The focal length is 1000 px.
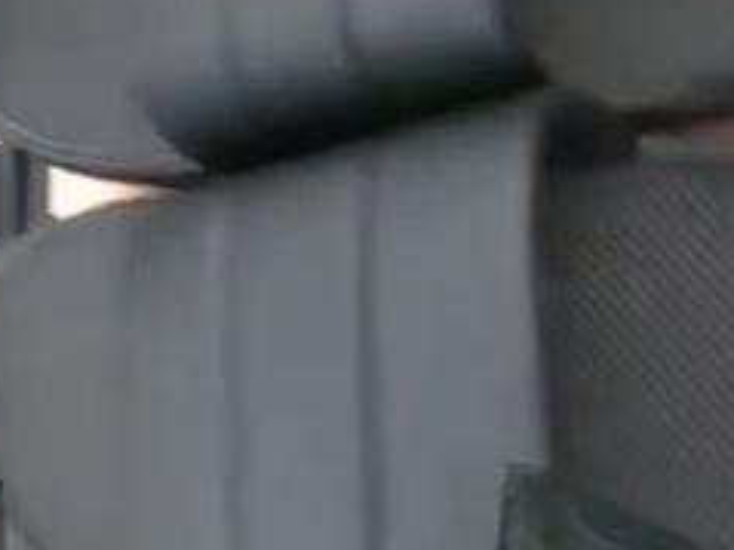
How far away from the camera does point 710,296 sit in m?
0.173

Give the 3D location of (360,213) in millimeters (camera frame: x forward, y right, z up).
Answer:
(159, -2, 9)

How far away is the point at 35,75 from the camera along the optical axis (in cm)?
19.8

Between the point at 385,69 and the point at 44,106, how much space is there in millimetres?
75

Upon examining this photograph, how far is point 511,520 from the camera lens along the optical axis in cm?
10.7

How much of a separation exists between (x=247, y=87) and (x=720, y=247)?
81mm

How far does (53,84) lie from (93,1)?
0.060 feet

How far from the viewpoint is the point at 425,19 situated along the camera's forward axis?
0.523ft

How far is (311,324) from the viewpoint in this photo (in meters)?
0.162

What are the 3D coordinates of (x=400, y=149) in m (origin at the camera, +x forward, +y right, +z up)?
(0.160, 0.004, 0.019)

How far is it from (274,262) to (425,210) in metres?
0.027

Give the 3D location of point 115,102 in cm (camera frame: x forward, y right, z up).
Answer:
(19.1, -4.9, 3.4)

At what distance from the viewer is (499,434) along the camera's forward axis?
14.7 centimetres

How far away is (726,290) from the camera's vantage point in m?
0.173

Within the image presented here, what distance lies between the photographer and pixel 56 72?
197mm

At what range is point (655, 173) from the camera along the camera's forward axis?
0.577 feet
